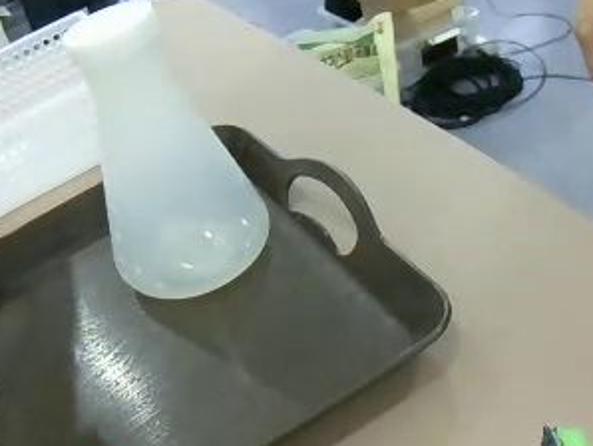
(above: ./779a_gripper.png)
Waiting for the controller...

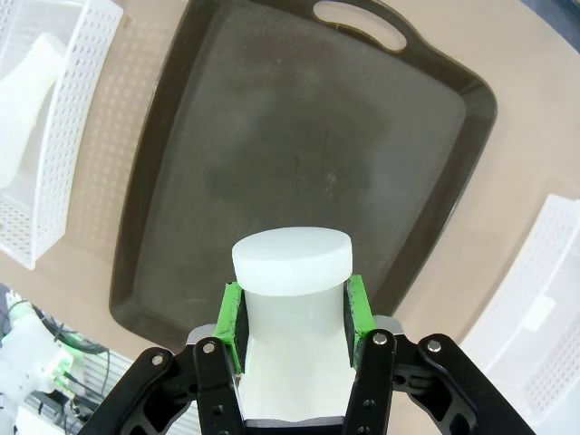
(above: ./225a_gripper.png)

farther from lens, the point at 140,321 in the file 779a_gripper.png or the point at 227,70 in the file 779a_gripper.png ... point at 227,70 in the file 779a_gripper.png
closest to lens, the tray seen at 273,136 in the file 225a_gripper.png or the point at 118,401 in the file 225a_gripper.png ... point at 118,401 in the file 225a_gripper.png
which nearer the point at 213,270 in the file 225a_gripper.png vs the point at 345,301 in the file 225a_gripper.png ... point at 345,301 in the file 225a_gripper.png
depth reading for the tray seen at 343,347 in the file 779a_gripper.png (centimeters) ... 39.1
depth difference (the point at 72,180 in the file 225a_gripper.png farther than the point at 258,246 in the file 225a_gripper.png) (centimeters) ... 16.7
